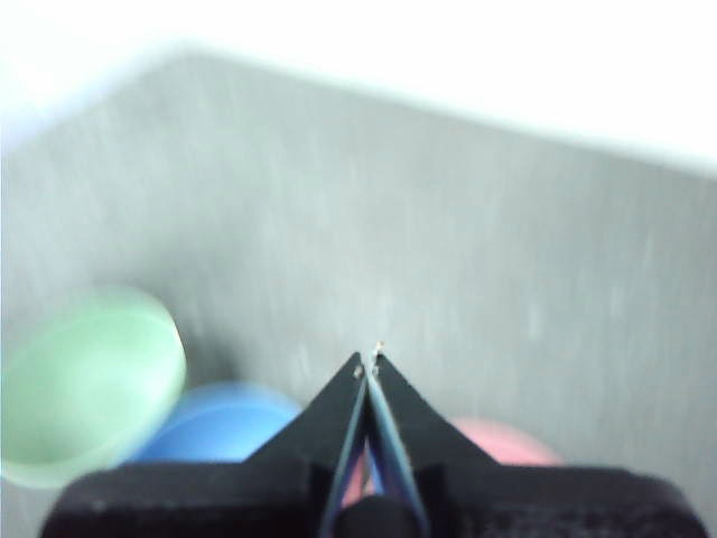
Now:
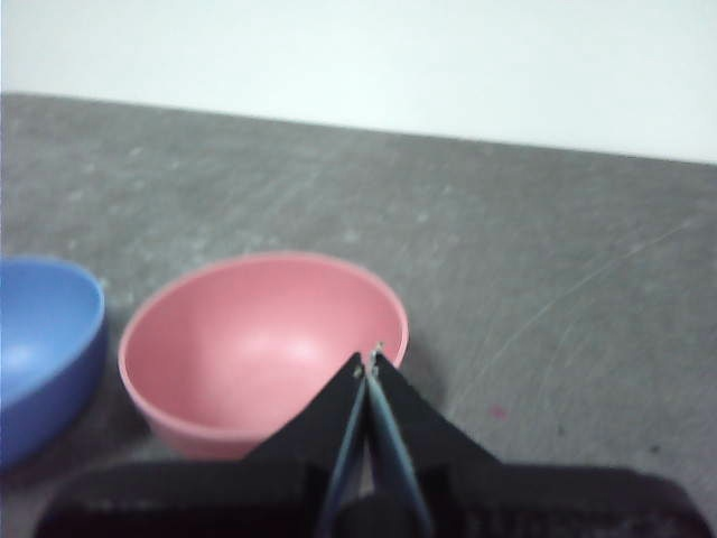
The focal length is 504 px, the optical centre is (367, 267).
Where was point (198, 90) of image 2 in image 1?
[374, 67]
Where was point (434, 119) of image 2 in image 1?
[641, 127]
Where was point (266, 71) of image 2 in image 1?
[450, 55]
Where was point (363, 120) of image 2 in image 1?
[553, 117]
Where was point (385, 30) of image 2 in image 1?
[603, 25]
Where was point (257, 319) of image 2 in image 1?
hidden
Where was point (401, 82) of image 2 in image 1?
[609, 83]
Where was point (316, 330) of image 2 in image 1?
hidden
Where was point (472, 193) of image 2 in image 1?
[680, 259]
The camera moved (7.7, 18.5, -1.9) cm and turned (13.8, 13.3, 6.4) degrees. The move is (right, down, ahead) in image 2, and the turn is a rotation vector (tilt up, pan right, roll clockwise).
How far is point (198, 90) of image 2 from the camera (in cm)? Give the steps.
Same point in image 1: (374, 67)
Lens distortion: small
With the camera's turn undone = (374, 67) rotated by (-13.8, -13.3, -6.4) degrees = (243, 201)
Parallax in y = 201 − 90 = 111 px
Pixels from centre = 201 − 267 = -66 px
Depth = (focal length × move down − pixels from centre × move ahead) / parallax = (504 × 18.5 − (-66) × (-1.9)) / 111 = (9324 − 125.4) / 111 = 9198.6 / 111 = 82.9 cm
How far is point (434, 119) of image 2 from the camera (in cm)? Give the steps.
Same point in image 1: (641, 127)
Lens distortion: small
With the camera's turn undone = (641, 127) rotated by (-13.8, -13.3, -6.4) degrees = (488, 239)
Parallax in y = 239 − 119 = 120 px
Pixels from centre = 239 − 267 = -28 px
Depth = (focal length × move down − pixels from centre × move ahead) / parallax = (504 × 18.5 − (-28) × (-1.9)) / 120 = (9324 − 53.2) / 120 = 9270.8 / 120 = 77.3 cm
